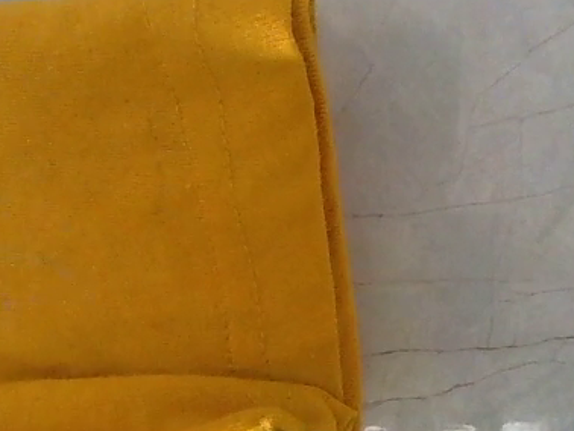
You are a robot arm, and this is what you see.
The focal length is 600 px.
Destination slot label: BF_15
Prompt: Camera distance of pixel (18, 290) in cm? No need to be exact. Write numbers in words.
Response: twelve centimetres

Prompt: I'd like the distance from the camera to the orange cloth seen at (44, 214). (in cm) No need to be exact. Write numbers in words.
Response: eleven centimetres

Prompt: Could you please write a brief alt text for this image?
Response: Folded mustard-coloured fabric with visible stitching next to a pale, crack-lined surface.

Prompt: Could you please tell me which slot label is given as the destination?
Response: The destination slot label is BF_15.

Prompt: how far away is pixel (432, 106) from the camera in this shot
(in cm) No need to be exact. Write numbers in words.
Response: ten centimetres

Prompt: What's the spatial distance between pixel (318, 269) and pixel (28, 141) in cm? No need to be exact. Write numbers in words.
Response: six centimetres

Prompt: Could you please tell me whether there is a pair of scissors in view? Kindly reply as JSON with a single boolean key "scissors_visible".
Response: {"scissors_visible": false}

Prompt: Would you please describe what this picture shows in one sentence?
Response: The picture shows a close-up of folded yellow-orange fabric with stitched seams, lying beside a pale grey surface marked with thin dark crack-like lines.

